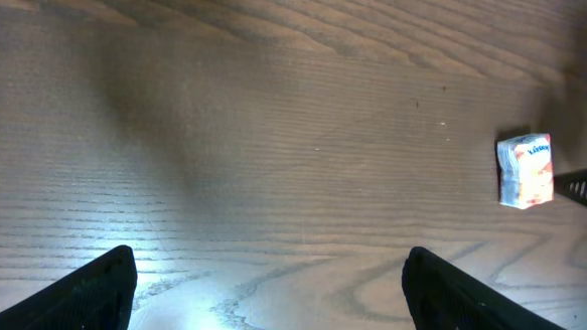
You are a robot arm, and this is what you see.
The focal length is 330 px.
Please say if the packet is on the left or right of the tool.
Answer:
right
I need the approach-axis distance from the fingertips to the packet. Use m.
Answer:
approximately 0.232 m
